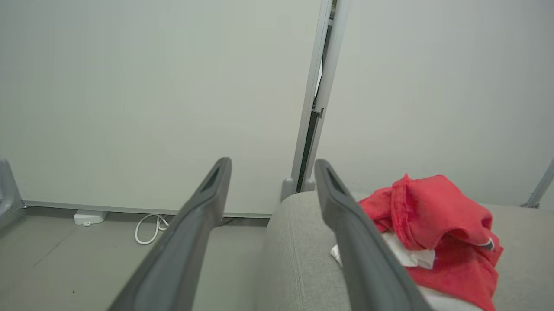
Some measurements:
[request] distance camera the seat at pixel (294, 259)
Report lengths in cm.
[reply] Approx. 32.1 centimeters
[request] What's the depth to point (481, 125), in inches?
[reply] Approx. 29.4 inches
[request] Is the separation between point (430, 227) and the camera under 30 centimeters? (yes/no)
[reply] Yes
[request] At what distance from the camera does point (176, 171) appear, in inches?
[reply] Approx. 27.9 inches
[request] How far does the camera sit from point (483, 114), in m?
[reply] Approx. 0.728 meters
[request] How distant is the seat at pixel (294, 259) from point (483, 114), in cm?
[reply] Approx. 88.6 centimeters
